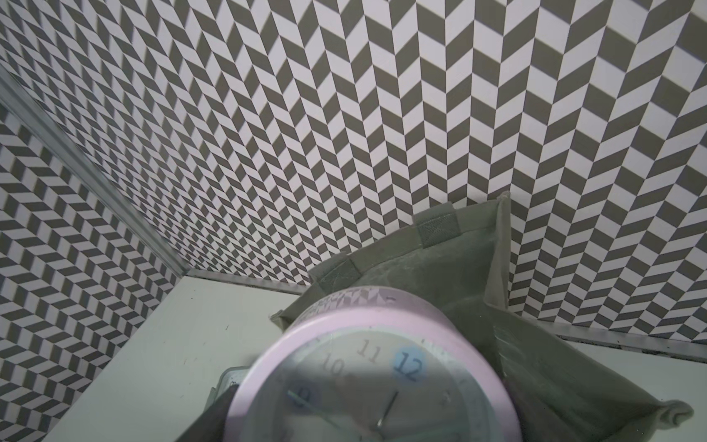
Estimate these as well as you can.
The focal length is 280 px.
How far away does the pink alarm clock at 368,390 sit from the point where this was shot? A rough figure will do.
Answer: 9cm
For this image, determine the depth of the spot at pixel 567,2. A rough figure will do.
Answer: 23cm
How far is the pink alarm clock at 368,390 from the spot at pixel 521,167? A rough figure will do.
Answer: 31cm
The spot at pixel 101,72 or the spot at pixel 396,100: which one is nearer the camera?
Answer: The spot at pixel 396,100
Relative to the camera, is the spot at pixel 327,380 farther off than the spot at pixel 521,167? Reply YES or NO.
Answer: NO
